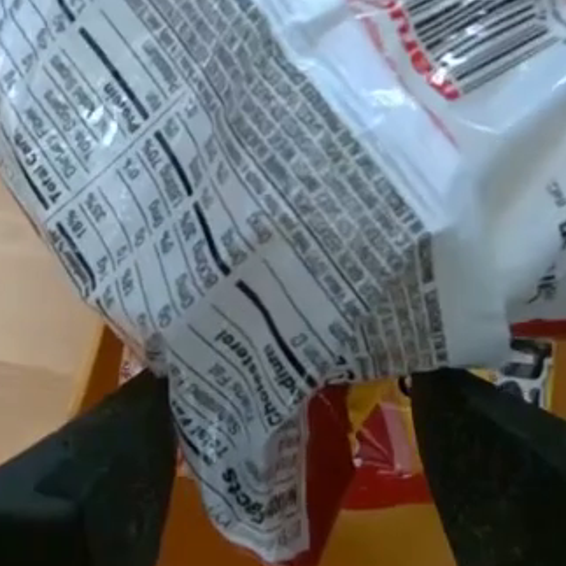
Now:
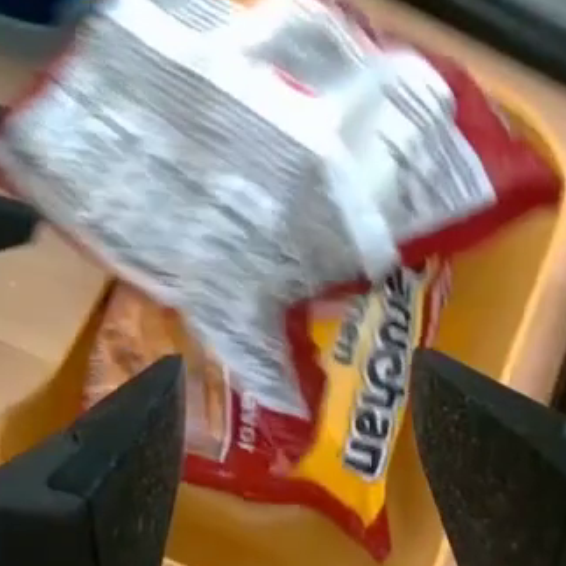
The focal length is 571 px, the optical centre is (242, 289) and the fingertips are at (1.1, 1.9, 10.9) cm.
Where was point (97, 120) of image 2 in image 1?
[85, 41]
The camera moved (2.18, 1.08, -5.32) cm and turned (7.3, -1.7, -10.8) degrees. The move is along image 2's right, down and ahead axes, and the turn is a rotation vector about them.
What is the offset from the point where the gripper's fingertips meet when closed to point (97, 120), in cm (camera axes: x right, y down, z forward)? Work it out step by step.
In image 1: (85, 41)
Lens distortion: small
Without the rotation = (85, 41) rotated by (-7.3, 1.7, 10.8) degrees = (150, 103)
Shift in x = 150 - 97 = 53 px
Pixels from centre = 150 - 242 = -92 px
Depth = (focal length × move right - pixels from centre × move ahead) / shift = (571 × 2.18 - (-92) × (-5.32)) / 53 = (1244.78 - 489.44) / 53 = 755.34 / 53 = 14.3 cm
Right of the camera = (x - centre x) × depth / focal length = (97 - 242) × 14.3 / 571 = -3.6 cm
Down from the camera = (y - centre y) × depth / focal length = (120 - 289) × 14.3 / 571 = -4.2 cm
From the fingertips = (right, down, depth) - fingertips = (-3.6, -4.2, 14.3) - (1.1, 1.9, 10.9) = (-4.7, -6.1, 3.4) cm
Would the fingertips close on that exact spot? no
